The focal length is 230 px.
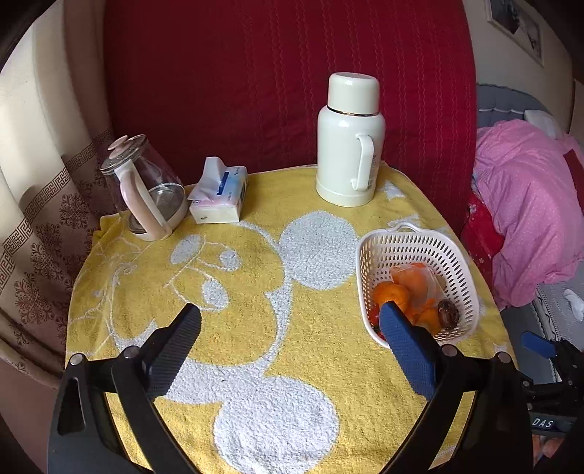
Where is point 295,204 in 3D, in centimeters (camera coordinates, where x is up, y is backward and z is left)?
(7.2, -44.0, -1.1)

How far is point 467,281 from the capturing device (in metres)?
0.229

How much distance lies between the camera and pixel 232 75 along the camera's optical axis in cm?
65.2

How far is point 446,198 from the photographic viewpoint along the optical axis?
0.945m

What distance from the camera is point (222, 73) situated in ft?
2.108

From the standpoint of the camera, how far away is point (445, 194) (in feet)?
3.053

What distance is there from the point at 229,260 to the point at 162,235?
5.27 inches

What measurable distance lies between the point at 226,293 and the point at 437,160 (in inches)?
41.07

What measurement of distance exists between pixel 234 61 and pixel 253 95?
0.167m

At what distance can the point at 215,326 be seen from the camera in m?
0.287

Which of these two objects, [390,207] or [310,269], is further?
[390,207]

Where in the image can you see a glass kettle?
[146, 190]

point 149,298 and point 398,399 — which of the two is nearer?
point 398,399

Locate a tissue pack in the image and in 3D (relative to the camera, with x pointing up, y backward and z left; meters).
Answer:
(219, 197), at (0.079, -0.391, 0.128)

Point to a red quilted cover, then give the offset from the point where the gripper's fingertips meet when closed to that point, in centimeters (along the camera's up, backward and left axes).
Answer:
(256, 73), offset (65.3, -52.5, 12.4)

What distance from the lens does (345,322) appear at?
0.921ft

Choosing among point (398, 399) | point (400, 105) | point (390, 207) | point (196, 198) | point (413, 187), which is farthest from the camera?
point (400, 105)

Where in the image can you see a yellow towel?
(256,292)

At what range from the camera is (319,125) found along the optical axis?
0.350m

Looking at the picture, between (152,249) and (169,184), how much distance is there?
14.7 centimetres

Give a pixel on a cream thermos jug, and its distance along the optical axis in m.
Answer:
[349, 146], 0.330 m

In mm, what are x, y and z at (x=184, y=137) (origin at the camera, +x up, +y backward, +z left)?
(420, -775, 427)
